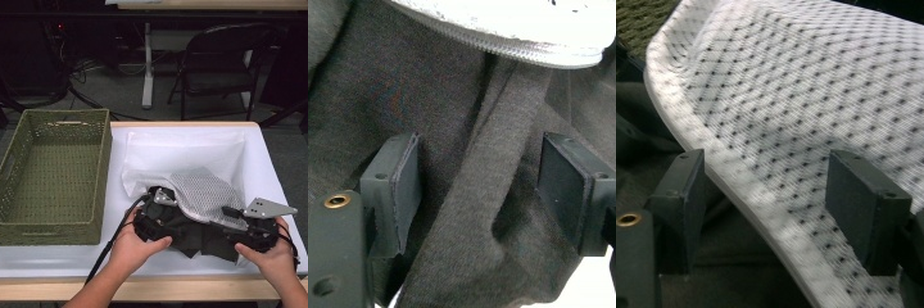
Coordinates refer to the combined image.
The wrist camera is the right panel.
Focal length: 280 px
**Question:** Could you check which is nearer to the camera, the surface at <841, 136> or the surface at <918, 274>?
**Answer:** the surface at <918, 274>

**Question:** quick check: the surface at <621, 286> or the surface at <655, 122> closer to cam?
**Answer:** the surface at <621, 286>

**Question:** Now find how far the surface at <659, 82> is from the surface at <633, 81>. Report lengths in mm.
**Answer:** 44 mm

